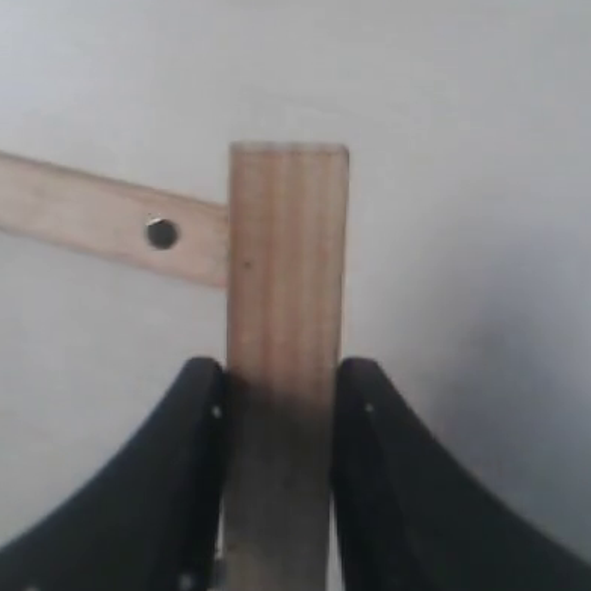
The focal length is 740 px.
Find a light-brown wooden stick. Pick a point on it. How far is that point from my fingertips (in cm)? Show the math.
Where the fingertips would meet: at (283, 416), depth: about 12.0 cm
Light-brown wooden stick: at (290, 189), depth: about 9.8 cm
Ahead = object depth - fingertip depth = 9.8 - 12.0 = -2.2 cm
Right of the fingertips: about 0.1 cm
Down from the fingertips: about -3.6 cm
Total distance = sqrt(ahead^2 + right^2 + down^2) = sqrt((-2.2)^2 + 0.1^2 + (-3.6)^2) = 4.2 cm
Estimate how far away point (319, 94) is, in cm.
16.9
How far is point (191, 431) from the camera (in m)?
0.086
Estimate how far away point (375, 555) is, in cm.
6.8
